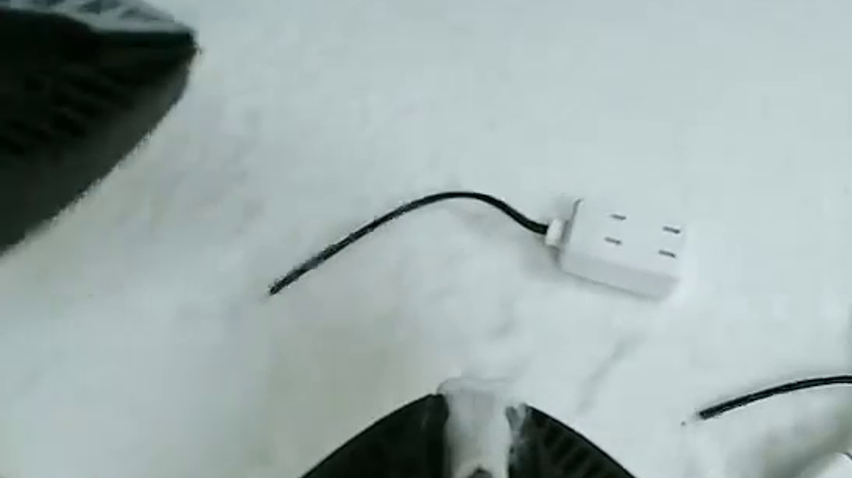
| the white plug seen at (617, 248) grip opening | 1.2 inches. |
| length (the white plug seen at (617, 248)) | 2.1 inches. |
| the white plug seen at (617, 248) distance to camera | 10.8 inches. |
